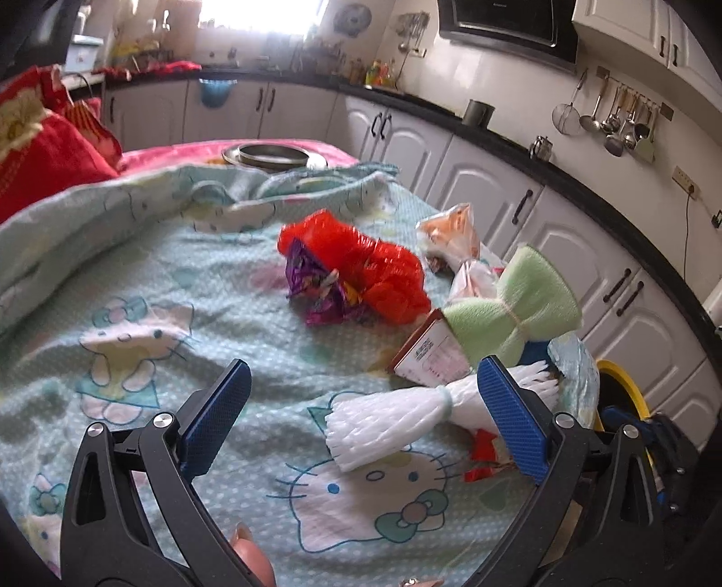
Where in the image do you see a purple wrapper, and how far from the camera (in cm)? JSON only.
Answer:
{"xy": [320, 293], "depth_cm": 21.1}

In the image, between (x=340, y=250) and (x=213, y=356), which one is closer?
(x=213, y=356)

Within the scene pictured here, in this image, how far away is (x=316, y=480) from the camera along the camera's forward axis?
0.13m

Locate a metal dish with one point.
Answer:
(275,156)

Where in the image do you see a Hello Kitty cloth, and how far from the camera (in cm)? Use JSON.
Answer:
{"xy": [135, 280], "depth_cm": 18.1}

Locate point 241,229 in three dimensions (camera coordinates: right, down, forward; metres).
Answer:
(-0.127, -0.062, 0.272)

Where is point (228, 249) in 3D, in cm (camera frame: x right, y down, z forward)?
(-12.4, -3.6, 23.8)

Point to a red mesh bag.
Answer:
(361, 271)

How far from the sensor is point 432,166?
1.00 m

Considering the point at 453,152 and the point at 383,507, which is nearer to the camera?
the point at 383,507

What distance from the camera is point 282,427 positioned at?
14.3 cm

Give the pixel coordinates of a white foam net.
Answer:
(396, 420)

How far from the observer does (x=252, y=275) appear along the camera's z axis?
0.741 feet

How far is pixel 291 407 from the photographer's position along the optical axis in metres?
0.15

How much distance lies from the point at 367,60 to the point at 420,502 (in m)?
2.38

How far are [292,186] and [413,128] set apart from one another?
90.5 cm

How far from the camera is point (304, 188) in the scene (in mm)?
365

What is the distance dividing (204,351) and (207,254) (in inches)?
4.11

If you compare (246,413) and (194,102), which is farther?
(194,102)

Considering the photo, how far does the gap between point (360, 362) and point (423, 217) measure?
0.31 m

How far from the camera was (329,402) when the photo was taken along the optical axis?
0.16 metres

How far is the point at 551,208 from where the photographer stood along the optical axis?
67.8 centimetres

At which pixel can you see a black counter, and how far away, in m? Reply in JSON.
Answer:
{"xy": [564, 180], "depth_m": 0.608}
